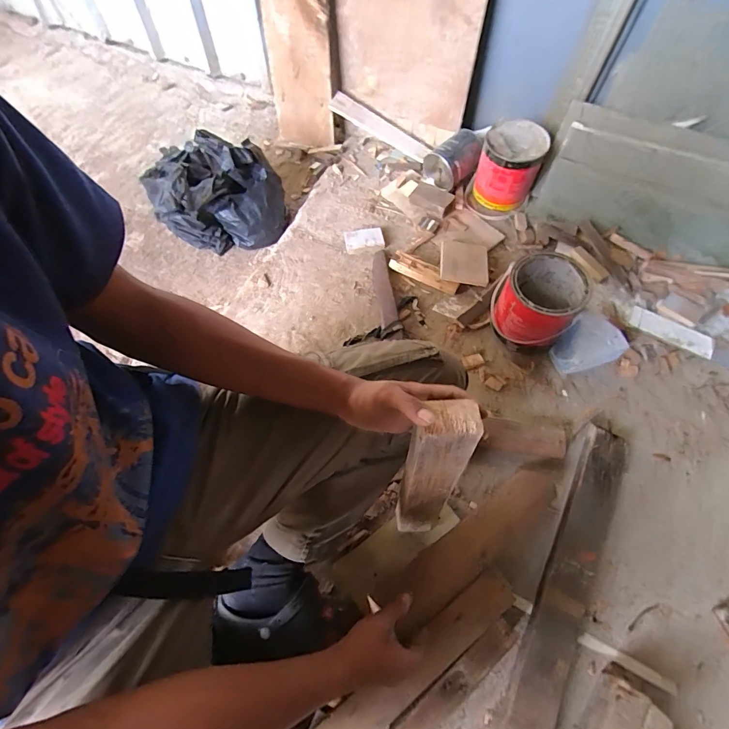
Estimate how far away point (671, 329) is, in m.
0.87
